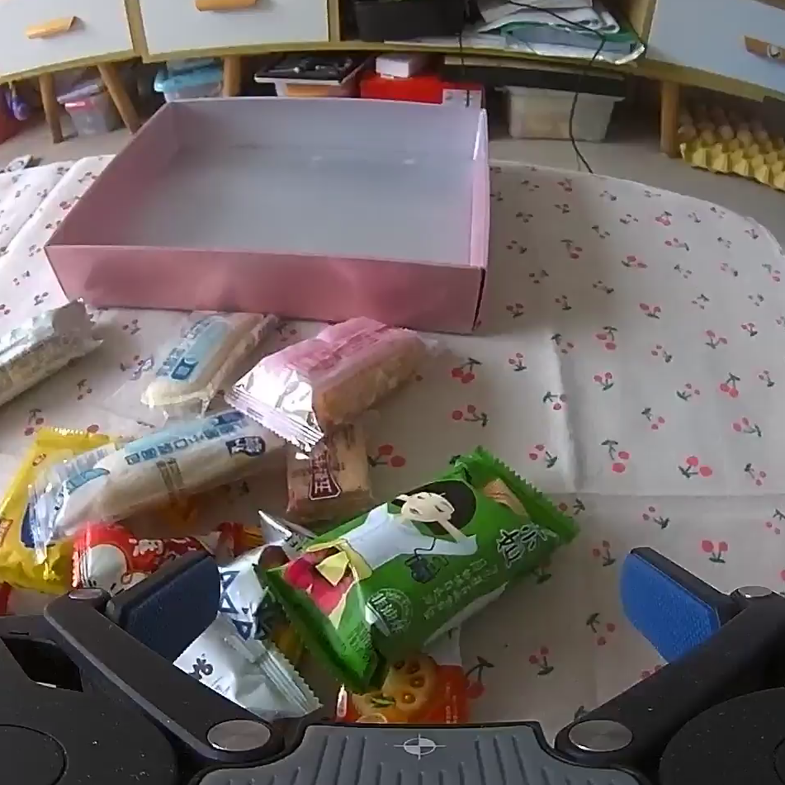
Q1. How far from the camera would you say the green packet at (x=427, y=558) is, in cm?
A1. about 19.5 centimetres

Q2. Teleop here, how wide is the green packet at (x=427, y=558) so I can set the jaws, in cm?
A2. about 4.8 centimetres

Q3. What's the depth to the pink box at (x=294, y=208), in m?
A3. about 0.393 metres

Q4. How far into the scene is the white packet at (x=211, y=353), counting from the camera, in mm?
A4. about 273 millimetres

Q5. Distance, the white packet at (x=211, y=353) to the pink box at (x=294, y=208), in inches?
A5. about 6.4 inches

